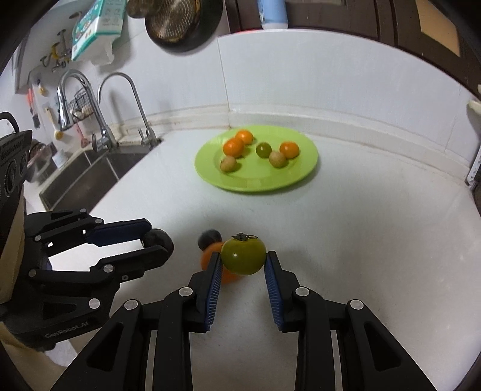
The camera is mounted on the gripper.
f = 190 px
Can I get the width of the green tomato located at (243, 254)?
About 1.1 inches.
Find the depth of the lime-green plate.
About 11.4 inches.
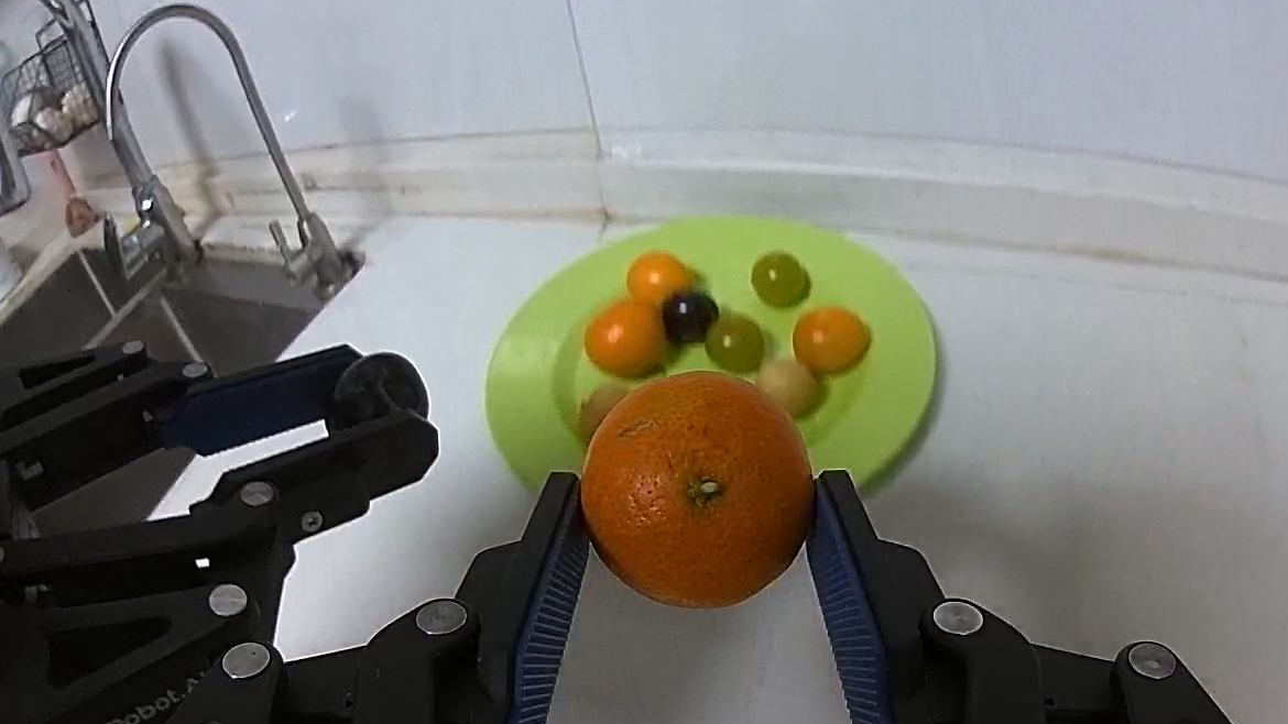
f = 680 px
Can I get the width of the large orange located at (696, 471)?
About 1.5 inches.
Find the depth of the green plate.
About 11.3 inches.
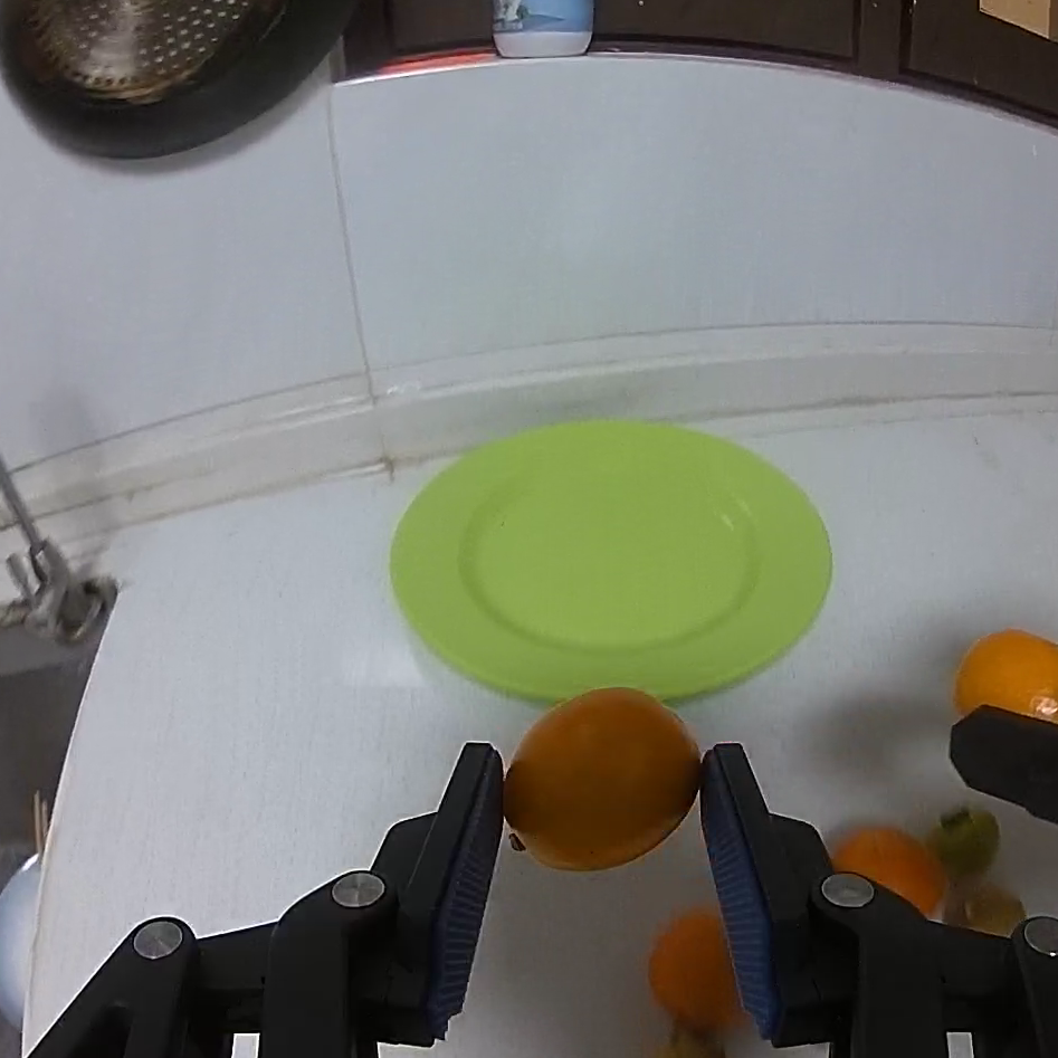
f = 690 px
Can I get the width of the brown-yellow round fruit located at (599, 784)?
About 1.4 inches.
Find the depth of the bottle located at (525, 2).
About 10.8 inches.
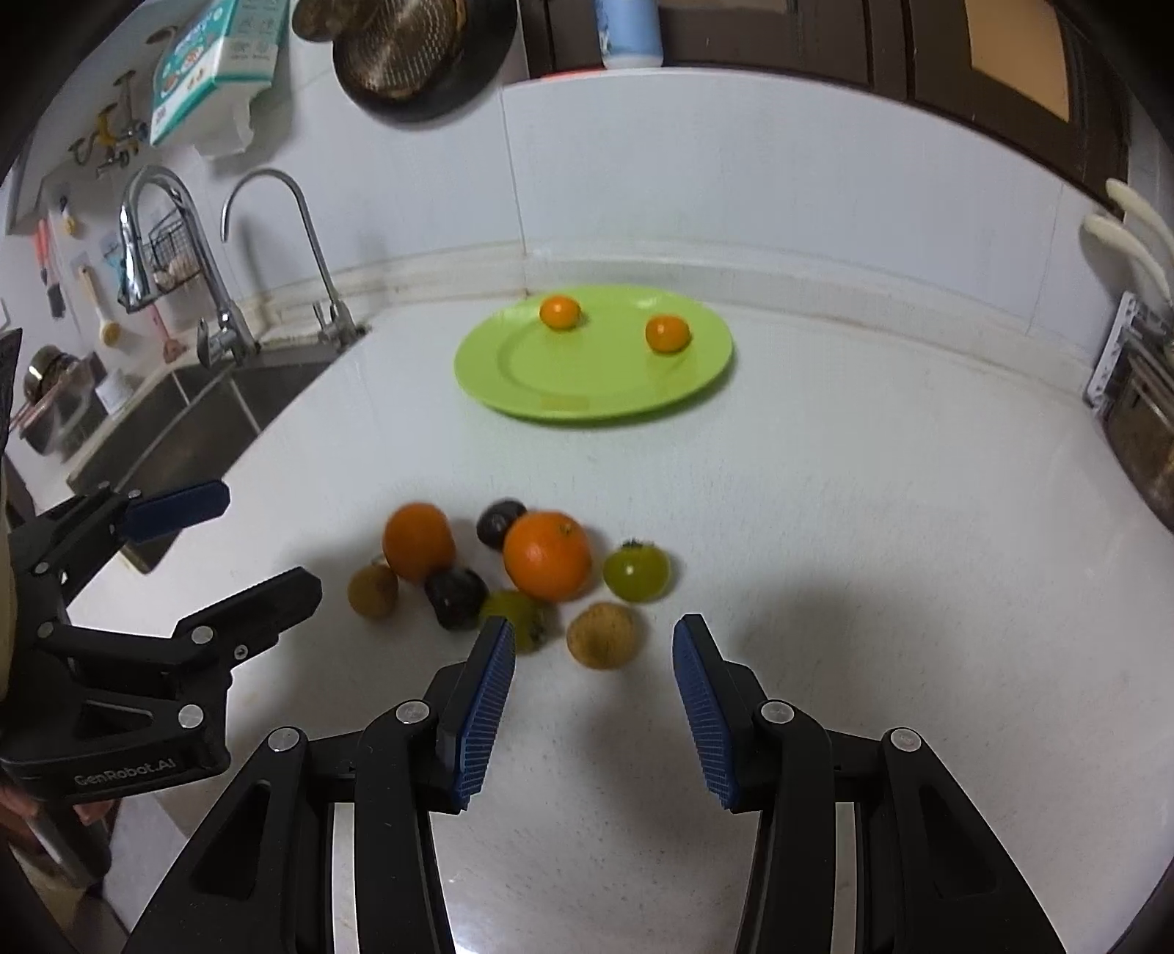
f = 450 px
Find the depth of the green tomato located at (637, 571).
About 7.3 inches.
